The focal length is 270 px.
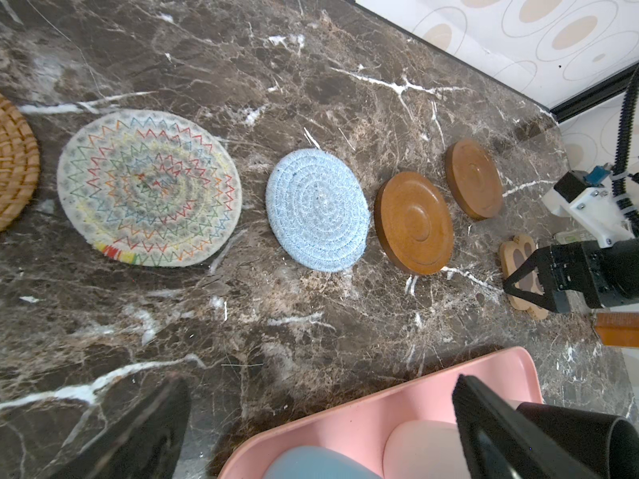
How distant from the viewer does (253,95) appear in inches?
9.49

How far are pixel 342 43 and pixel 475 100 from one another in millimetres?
257

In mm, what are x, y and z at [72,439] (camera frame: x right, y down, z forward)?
(-132, 100, 145)

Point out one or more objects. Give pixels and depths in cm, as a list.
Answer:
- cream coaster (148, 189): 18.0 cm

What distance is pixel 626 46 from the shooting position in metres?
0.485

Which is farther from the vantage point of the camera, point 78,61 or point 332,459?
point 78,61

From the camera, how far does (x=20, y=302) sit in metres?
0.146

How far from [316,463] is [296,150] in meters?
0.223

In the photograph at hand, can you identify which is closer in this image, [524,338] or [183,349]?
[183,349]

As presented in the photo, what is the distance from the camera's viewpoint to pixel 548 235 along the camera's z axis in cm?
45.5

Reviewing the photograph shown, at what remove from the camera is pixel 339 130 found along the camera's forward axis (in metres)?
0.281

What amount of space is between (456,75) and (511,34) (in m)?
0.141

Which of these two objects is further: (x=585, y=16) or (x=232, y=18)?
(x=585, y=16)

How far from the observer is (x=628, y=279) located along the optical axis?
256mm

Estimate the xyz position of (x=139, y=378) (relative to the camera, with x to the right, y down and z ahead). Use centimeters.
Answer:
(-10.8, 7.8, 16.3)

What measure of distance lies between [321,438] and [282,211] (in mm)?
166

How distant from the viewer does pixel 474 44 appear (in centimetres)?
46.2

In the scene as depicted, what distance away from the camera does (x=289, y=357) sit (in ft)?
0.680
